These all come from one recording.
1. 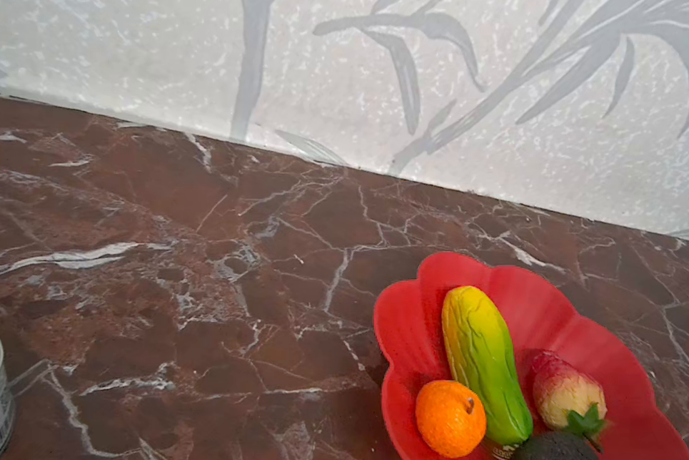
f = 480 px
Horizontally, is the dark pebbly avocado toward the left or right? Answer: Right
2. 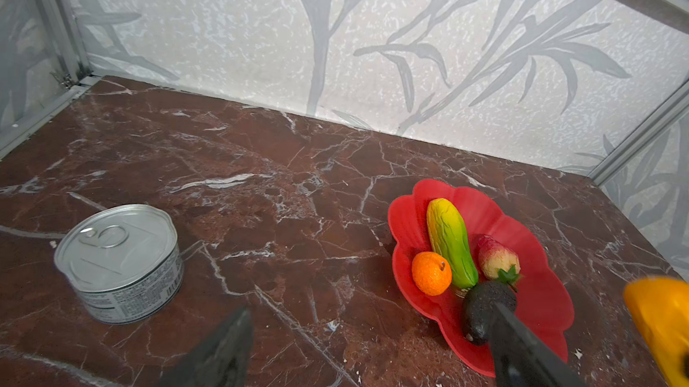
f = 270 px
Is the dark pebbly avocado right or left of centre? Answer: Right
